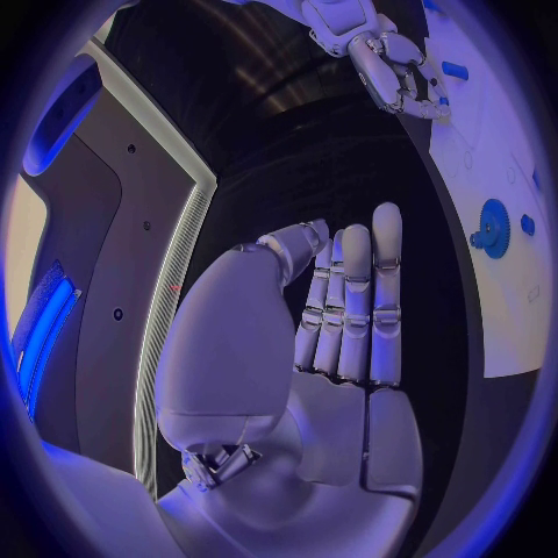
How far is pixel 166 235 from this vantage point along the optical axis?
1.318 metres

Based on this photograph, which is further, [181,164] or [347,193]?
[181,164]

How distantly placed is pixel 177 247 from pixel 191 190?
0.569 m

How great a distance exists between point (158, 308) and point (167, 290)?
0.563 ft

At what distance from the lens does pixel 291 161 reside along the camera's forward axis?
120.1 cm

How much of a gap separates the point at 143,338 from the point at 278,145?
1.984 metres

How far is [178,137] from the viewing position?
1311 millimetres

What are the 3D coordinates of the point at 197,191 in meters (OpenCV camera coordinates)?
(-0.965, -0.823, 1.560)

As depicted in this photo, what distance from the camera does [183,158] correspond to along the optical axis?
1391mm

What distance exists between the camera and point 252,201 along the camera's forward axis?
127.6cm

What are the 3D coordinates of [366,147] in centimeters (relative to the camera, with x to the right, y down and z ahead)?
(60.7, -75.7, 87.0)

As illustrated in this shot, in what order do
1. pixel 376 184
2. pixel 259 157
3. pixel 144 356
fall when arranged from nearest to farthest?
pixel 376 184
pixel 144 356
pixel 259 157

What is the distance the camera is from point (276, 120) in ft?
4.153

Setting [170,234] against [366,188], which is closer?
[366,188]

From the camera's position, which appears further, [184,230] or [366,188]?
[184,230]

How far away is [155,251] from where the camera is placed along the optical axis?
1226 millimetres

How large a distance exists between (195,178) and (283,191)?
1.164 metres

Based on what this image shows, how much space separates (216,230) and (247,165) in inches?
26.78

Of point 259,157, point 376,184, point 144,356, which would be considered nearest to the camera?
point 376,184

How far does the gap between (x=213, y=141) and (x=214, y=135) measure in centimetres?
6.8

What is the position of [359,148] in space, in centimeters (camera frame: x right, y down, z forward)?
(56.3, -75.8, 89.7)

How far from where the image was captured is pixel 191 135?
1394mm

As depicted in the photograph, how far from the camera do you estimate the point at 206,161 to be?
165.0 centimetres
